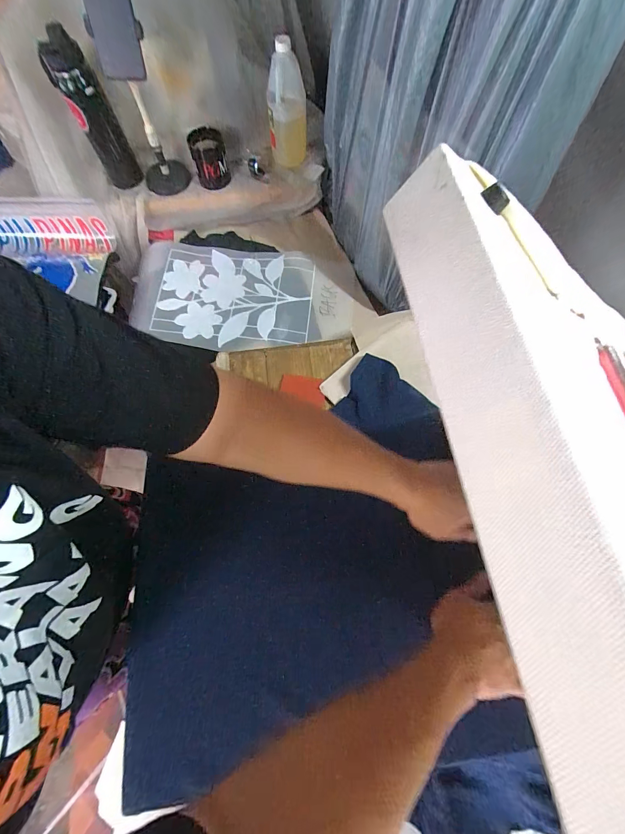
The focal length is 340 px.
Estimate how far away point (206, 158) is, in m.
0.821
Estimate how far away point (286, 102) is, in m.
0.760
